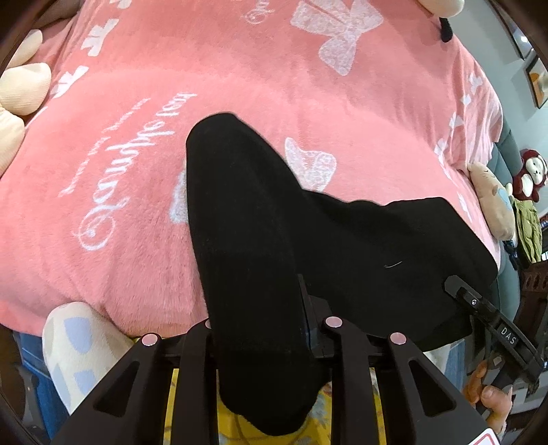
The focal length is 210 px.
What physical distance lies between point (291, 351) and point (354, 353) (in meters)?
0.02

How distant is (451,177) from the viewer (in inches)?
24.26

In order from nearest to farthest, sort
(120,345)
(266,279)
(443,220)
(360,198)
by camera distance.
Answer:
1. (266,279)
2. (120,345)
3. (443,220)
4. (360,198)

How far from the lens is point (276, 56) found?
15.07 inches

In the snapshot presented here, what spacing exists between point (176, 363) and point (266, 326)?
0.04 meters

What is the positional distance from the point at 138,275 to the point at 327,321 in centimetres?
16.6

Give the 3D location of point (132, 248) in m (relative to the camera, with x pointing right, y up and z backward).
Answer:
(-0.134, -0.017, -0.167)

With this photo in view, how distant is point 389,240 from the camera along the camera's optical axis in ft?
0.60

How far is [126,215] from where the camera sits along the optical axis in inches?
6.91

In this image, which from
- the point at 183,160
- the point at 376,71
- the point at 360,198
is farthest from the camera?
the point at 376,71

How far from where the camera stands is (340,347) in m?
0.07

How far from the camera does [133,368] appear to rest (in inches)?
1.96

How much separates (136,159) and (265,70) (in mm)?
384

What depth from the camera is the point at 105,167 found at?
182 millimetres

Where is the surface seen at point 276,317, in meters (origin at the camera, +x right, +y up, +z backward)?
(0.001, -0.033, -0.075)

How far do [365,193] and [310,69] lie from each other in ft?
1.19

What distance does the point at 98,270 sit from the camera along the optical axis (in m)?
0.15

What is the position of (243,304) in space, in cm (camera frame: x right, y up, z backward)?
(-1.2, -2.9, -7.7)

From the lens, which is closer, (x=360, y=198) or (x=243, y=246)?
(x=243, y=246)

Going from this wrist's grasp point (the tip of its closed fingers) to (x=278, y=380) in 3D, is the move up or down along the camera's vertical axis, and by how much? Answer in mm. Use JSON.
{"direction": "down", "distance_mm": 18}

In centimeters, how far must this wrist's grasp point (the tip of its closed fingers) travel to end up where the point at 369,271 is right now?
9.2

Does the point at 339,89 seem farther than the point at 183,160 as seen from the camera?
Yes

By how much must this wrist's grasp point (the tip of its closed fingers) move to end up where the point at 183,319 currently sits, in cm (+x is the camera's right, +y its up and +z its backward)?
(-8.2, -4.5, -3.4)

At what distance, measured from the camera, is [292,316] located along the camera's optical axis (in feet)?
0.25

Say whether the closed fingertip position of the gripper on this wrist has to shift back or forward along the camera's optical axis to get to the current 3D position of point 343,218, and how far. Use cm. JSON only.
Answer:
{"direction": "forward", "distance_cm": 6.2}

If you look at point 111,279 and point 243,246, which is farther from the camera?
point 111,279

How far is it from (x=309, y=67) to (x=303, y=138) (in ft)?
0.84
